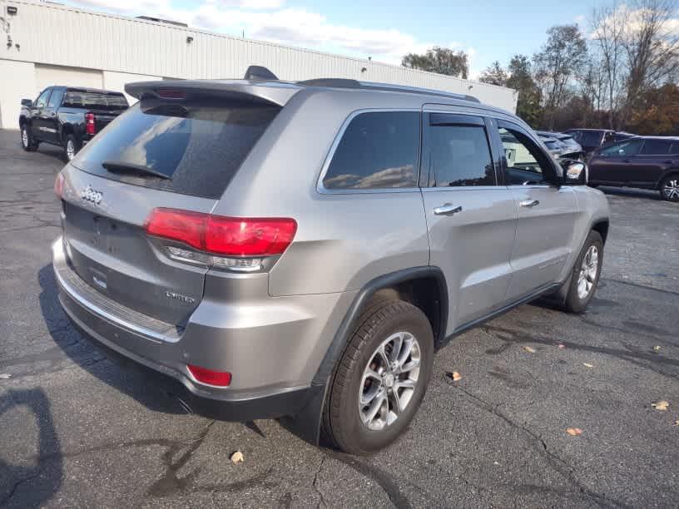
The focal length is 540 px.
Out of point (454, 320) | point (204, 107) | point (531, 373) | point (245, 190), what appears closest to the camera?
point (245, 190)

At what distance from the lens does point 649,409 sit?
3.58 metres

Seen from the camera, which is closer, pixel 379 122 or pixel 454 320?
pixel 379 122

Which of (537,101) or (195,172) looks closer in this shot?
(195,172)

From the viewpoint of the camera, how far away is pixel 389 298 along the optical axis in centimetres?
291

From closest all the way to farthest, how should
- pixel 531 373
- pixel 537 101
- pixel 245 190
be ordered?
pixel 245 190 → pixel 531 373 → pixel 537 101

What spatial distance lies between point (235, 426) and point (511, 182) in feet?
8.21

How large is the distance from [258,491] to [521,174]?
3134 mm

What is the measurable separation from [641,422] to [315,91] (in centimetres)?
284

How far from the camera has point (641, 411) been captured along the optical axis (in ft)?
11.6

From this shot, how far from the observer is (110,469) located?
2.62 metres

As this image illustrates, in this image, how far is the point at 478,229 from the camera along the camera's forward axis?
11.1 feet

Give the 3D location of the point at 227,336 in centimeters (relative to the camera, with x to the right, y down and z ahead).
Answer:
(-45, 33, 218)

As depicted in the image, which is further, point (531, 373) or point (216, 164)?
point (531, 373)

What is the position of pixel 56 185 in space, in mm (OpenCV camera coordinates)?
(-1693, -416, 3250)

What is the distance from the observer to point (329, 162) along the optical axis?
2.52 meters

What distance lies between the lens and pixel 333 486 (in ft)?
8.57

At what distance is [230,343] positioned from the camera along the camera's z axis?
7.18 ft

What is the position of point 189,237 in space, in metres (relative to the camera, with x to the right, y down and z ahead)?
(-0.62, -0.07, 2.22)

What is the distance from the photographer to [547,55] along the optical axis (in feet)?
189

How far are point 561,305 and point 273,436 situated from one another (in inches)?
134

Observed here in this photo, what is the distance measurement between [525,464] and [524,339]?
6.23 ft

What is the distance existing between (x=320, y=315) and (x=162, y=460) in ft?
3.79
